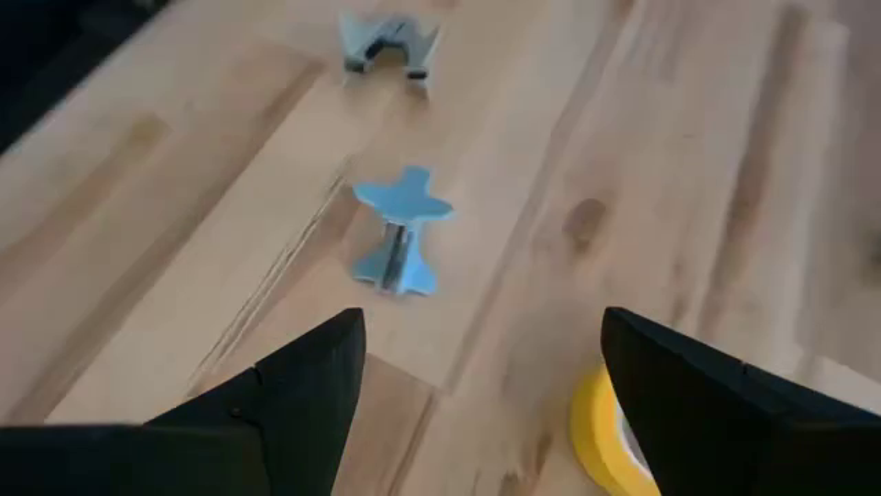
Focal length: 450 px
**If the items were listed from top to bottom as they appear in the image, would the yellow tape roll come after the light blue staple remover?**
yes

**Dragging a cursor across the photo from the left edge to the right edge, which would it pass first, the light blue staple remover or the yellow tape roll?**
the light blue staple remover

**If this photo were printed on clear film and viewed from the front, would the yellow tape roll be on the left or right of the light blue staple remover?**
right

